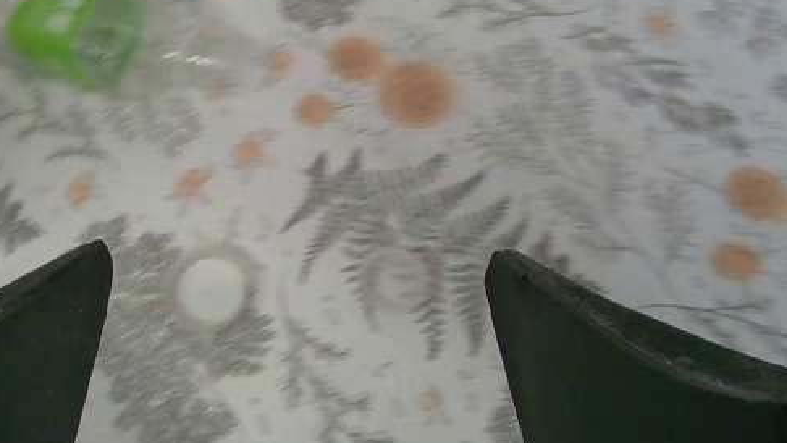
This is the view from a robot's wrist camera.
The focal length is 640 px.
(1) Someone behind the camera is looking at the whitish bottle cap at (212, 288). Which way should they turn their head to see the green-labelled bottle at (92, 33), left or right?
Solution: left
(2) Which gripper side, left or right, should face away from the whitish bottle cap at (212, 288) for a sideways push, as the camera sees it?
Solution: right
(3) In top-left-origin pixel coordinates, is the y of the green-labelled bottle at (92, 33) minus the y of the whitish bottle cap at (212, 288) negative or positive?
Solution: negative
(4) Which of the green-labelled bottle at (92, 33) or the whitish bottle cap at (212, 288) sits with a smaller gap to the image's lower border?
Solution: the whitish bottle cap
